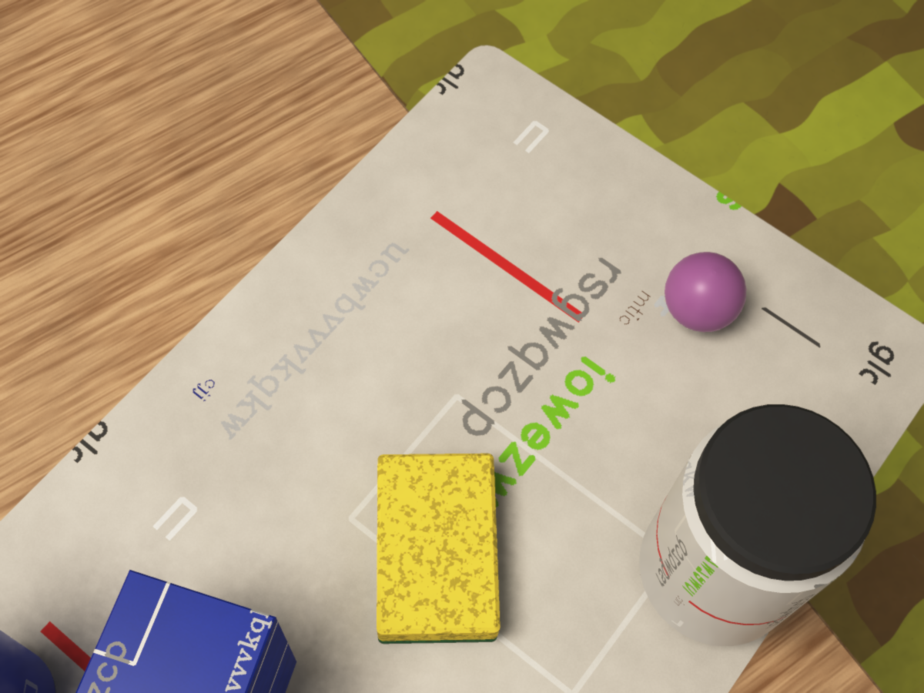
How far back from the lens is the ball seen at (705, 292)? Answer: 627 mm
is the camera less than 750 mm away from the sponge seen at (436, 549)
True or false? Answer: true
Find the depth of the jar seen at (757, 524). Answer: 478 mm
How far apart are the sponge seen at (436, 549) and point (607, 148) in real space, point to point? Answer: 268 mm
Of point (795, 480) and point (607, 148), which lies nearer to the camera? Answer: point (795, 480)
